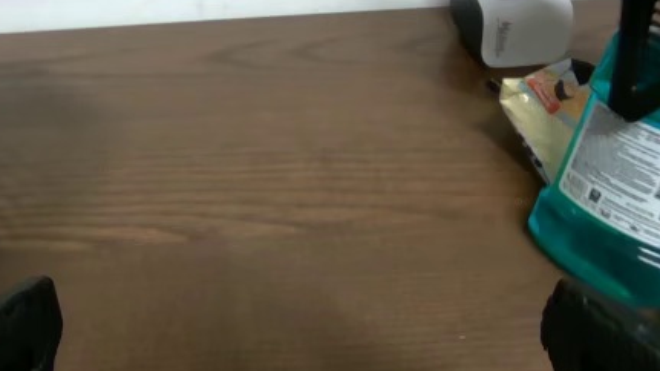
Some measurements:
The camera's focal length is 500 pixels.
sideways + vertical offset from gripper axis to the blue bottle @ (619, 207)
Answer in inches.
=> 6.5 inches right / 2.9 inches down
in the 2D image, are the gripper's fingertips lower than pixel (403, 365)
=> no
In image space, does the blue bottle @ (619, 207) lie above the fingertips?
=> yes
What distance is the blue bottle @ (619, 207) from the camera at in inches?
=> roughly 9.9 inches
